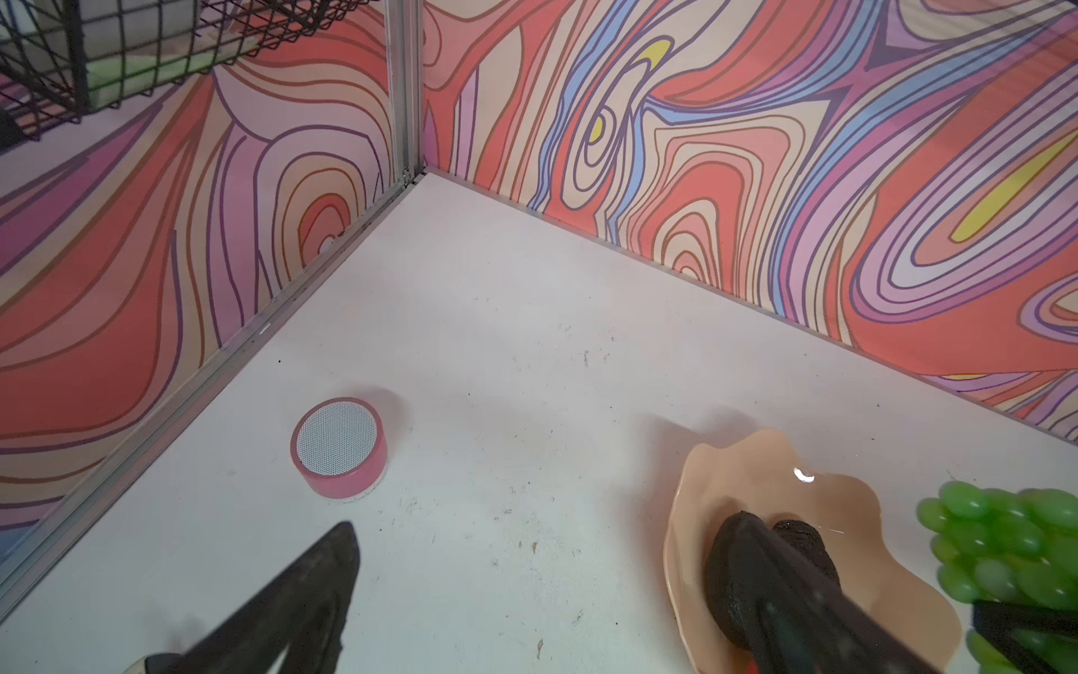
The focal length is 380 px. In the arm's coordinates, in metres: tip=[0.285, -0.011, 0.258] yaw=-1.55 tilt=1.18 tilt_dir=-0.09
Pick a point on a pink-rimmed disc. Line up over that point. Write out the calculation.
Pink-rimmed disc: pixel (338, 438)
Going straight down, the gripper lands at: (449, 631)
Offset right in the picture ≈ -0.101 m
Offset up in the picture ≈ 0.104 m
Picture right, in the arm's axes = (cos(yaw), sin(yaw)) = (cos(-1.55), sin(-1.55)) = (0.021, -1.000)
Picture up, in the arm's axes = (-sin(yaw), cos(yaw)) = (1.000, 0.021)
Move = offset right × picture right + offset up × picture up = -0.101 × (0.021, -1.000) + 0.104 × (1.000, 0.021) = (0.102, 0.103) m
Goal = tip + move = (0.285, -0.011) + (0.102, 0.103) = (0.387, 0.092) m
Length of the move = √(0.102² + 0.103²) = 0.145 m
Lined up before the move (within 0.02 m)? 0.145 ≥ 0.02, so no
